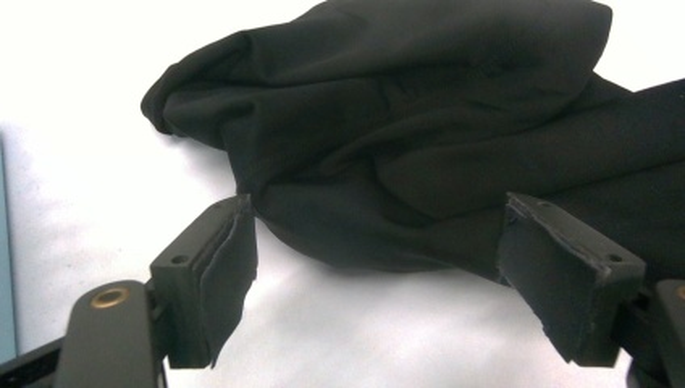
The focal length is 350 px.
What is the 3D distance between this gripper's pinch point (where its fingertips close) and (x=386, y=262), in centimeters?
1.9

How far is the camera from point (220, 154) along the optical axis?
0.161 metres

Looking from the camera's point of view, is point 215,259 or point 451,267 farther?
point 451,267

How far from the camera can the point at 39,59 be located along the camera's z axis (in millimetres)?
191

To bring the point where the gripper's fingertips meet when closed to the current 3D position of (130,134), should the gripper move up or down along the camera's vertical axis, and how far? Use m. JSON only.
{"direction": "up", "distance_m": 0.035}

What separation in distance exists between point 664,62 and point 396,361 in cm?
22.6

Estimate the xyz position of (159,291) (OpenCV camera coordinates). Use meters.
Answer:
(-0.033, 0.018, 0.063)

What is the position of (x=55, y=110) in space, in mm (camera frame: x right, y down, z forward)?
(-142, -41, 173)

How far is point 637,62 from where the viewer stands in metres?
0.198

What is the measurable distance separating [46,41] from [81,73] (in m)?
0.039

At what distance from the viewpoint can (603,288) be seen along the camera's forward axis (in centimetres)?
6.5

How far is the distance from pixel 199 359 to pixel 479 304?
10.0 centimetres

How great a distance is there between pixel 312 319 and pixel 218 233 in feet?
0.212

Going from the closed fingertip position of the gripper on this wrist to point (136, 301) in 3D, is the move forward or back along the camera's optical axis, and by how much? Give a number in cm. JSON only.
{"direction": "back", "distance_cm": 5.2}

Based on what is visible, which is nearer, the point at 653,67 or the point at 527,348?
the point at 527,348

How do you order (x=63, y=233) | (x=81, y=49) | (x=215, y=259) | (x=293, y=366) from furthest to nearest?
(x=81, y=49) → (x=63, y=233) → (x=293, y=366) → (x=215, y=259)

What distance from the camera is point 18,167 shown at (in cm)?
15.5

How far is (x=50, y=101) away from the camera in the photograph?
0.176 meters

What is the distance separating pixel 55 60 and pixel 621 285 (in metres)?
0.260

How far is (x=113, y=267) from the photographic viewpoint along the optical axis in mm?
133

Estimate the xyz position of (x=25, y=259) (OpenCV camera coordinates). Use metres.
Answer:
(-0.122, 0.026, 0.134)

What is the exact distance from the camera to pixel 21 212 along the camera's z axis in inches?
5.68

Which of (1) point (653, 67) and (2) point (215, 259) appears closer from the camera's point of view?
(2) point (215, 259)

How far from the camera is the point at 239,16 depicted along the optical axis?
0.698ft

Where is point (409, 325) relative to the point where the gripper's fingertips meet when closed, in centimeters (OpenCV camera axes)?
(1.4, 4.1, 1.2)

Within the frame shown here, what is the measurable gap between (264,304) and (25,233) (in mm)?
103

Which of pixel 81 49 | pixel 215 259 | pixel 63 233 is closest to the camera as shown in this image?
pixel 215 259
